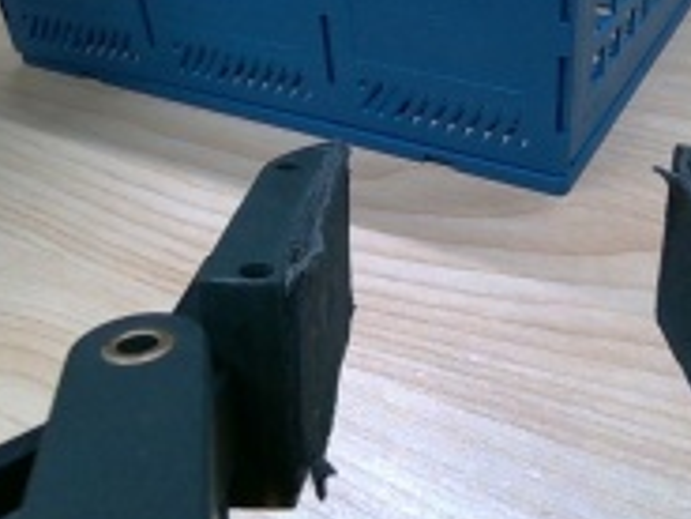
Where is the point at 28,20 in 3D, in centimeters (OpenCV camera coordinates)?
(-13.1, -10.0, 34.8)

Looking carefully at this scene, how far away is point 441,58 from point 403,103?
0.97 inches

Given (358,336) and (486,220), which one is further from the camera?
(486,220)

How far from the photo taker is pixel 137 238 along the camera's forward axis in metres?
0.257

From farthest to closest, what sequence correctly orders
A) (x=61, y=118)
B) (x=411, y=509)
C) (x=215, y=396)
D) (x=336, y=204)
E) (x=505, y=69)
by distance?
1. (x=61, y=118)
2. (x=505, y=69)
3. (x=411, y=509)
4. (x=336, y=204)
5. (x=215, y=396)

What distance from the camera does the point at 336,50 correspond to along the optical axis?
0.873 feet

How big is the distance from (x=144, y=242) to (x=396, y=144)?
8.6 centimetres

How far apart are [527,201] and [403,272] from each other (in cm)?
4.9

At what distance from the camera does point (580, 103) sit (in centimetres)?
23.7

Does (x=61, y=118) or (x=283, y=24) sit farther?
(x=61, y=118)

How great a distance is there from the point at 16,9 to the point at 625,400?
29.1 cm

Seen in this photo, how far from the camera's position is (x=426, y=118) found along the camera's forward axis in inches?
10.33

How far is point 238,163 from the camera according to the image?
284mm

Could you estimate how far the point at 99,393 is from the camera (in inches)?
2.67

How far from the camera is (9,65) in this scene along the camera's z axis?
0.368 m

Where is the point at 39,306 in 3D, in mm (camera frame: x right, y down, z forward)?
(-83, 12, 237)

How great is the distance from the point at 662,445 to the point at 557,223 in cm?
8.1

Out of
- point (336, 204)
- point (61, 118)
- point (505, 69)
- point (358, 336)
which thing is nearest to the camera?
point (336, 204)

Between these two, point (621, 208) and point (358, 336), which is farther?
point (621, 208)

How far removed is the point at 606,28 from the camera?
0.789 feet

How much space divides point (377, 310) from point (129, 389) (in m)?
0.153

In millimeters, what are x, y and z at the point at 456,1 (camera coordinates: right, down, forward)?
(32, -75, 230)

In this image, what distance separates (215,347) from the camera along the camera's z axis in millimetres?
77
